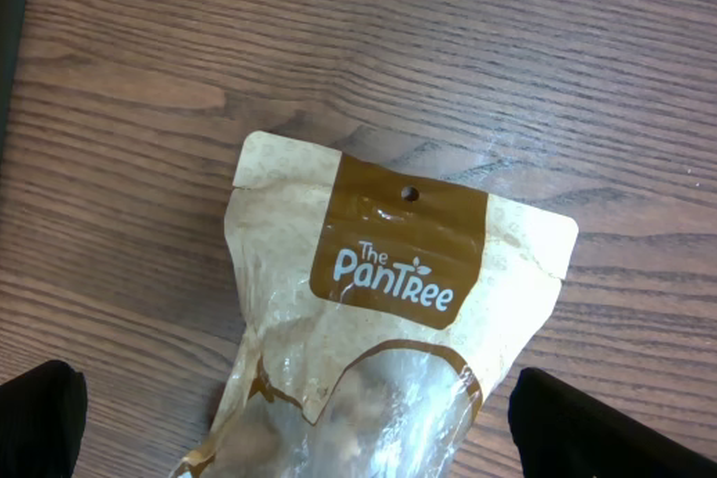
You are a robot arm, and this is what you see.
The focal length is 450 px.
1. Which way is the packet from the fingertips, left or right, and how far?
0.046 m right
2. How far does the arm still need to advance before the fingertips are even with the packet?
0.088 m
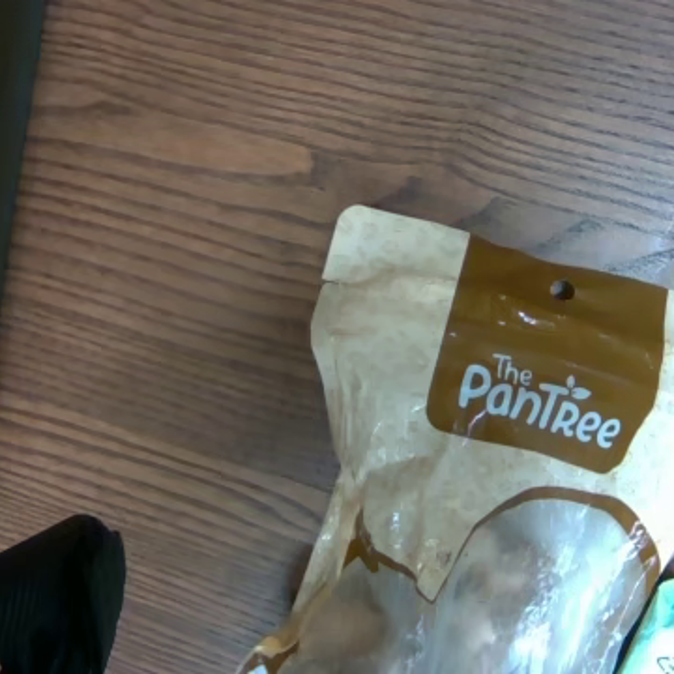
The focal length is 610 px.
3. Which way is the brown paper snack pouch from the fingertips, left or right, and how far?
0.046 m right
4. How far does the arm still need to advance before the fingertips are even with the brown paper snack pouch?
0.088 m
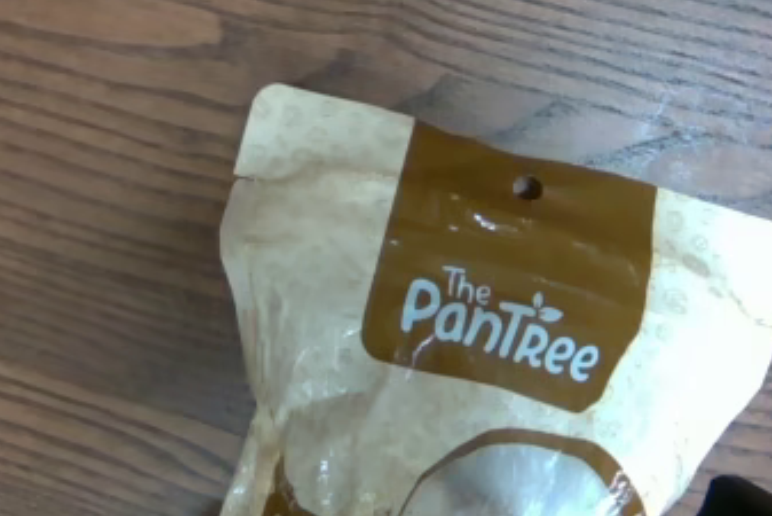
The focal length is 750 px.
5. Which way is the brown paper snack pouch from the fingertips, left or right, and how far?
0.044 m right
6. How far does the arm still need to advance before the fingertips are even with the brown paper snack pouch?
0.088 m
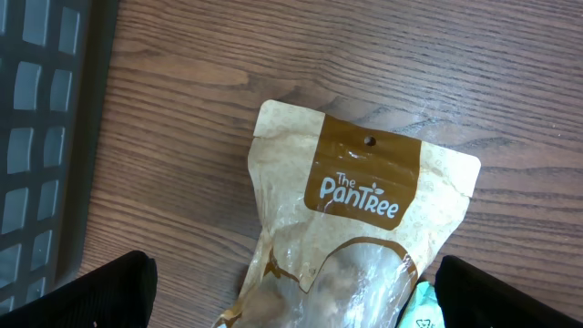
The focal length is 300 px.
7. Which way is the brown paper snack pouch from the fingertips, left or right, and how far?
0.046 m right
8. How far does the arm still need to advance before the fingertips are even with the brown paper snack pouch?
0.088 m
